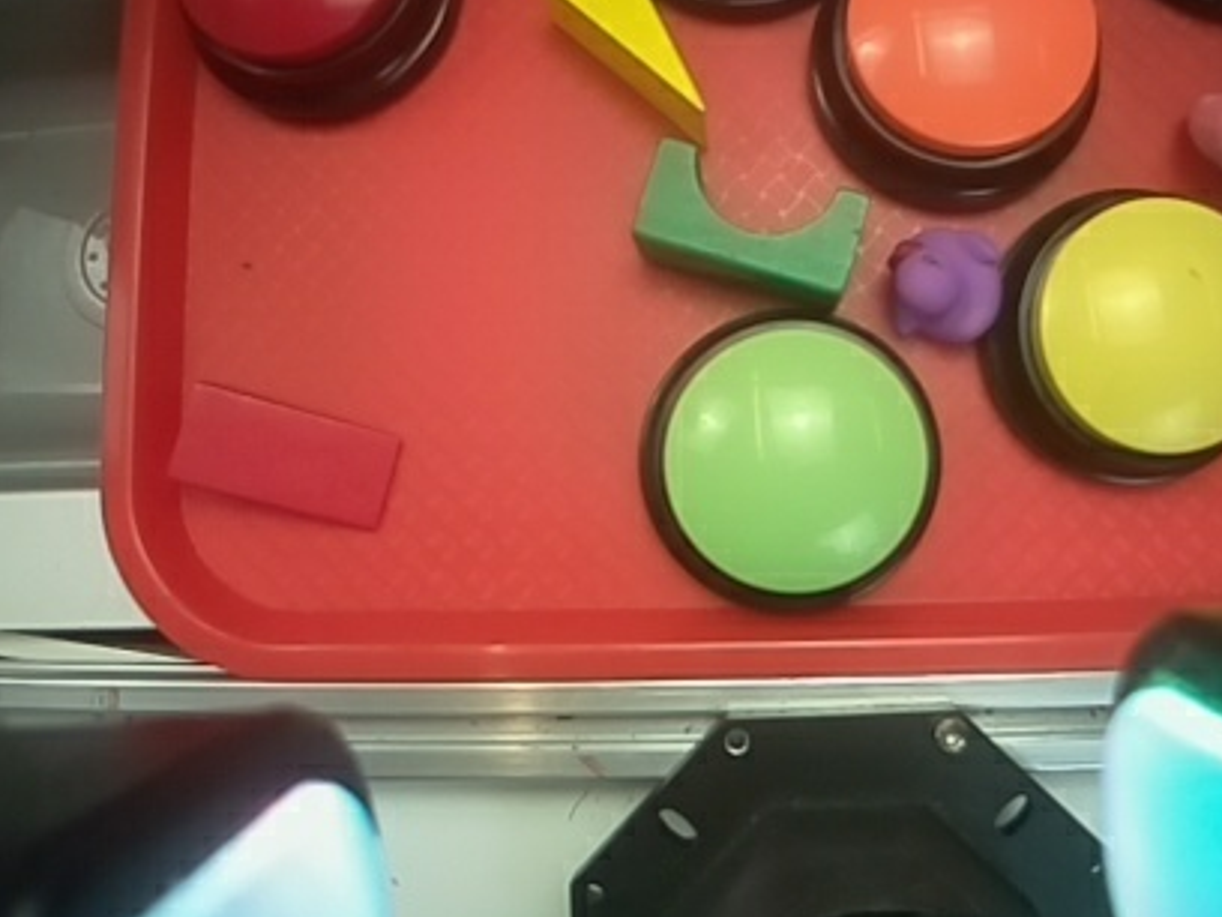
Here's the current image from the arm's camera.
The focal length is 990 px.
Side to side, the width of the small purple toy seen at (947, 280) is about three centimetres.
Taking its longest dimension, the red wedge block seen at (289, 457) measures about six centimetres.
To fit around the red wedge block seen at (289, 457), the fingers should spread three centimetres.
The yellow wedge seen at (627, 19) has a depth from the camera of twenty-seven centimetres.
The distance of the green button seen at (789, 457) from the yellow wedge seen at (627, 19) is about thirteen centimetres.
